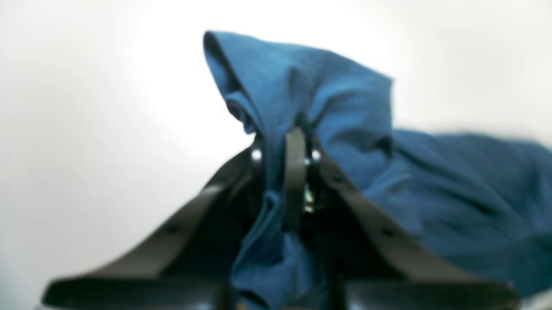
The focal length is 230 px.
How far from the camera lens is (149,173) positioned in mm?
213

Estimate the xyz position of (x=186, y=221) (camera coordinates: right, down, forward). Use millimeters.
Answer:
(-26, 18, 64)

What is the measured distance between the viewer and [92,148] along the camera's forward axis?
0.208 m

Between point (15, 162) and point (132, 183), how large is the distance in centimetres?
10.0

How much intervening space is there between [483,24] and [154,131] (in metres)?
0.389

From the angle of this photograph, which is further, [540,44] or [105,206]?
[540,44]

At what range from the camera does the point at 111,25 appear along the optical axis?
0.223 m

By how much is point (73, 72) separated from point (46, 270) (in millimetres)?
176

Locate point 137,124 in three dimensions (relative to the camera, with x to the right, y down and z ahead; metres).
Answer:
(-0.132, -0.030, 0.215)

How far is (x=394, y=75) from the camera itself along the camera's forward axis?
25.3 centimetres

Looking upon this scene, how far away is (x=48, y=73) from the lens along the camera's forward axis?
0.209 m

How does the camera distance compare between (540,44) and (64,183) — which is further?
(540,44)

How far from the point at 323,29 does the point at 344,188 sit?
0.227 meters

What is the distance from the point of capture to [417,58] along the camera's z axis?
0.258 metres

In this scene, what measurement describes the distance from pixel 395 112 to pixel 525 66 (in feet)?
0.609

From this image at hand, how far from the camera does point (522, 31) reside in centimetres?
28.2

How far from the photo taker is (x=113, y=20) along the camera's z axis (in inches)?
8.83

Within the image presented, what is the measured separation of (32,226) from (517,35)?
0.550 metres

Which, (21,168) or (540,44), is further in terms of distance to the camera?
(540,44)

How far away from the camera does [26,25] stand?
212 mm

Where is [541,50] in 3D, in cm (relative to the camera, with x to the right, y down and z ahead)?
(32.3, -13.3, 28.1)
